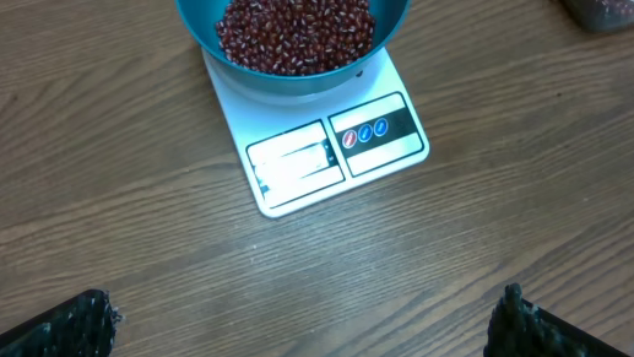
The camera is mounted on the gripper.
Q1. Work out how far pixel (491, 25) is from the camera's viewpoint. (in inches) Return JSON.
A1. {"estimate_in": 15.3}

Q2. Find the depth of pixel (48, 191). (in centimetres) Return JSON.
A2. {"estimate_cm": 32.9}

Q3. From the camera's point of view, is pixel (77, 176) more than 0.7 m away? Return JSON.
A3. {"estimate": false}

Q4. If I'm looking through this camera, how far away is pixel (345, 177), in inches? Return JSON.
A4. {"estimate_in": 12.9}

